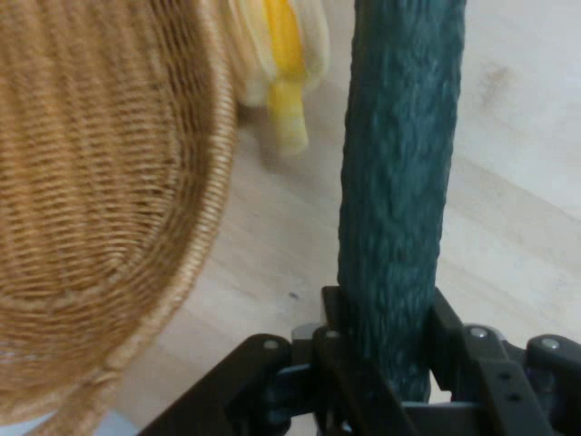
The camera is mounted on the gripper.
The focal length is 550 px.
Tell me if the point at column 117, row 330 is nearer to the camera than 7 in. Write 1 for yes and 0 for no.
0

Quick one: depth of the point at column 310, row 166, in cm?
29.1 cm

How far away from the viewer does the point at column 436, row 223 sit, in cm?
14.9 cm

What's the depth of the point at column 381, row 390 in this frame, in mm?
106 mm

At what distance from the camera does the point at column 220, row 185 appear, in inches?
8.7 in

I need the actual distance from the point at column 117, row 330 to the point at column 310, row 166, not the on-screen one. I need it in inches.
5.1 in

